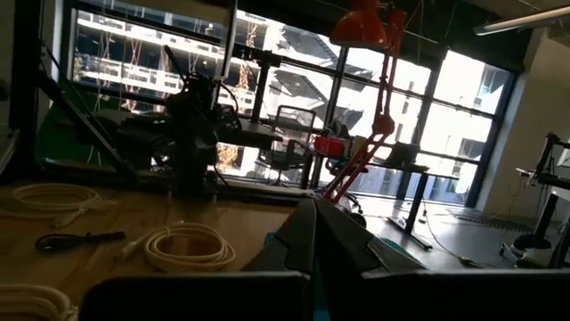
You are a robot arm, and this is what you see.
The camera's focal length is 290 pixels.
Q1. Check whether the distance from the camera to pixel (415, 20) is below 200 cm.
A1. no

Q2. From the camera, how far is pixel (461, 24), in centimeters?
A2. 404.6 cm

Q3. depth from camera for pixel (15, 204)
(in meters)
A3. 0.492 m

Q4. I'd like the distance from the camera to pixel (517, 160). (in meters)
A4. 4.630 m

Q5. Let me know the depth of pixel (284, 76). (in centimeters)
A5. 382.9 cm

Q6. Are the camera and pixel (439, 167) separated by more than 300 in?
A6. no

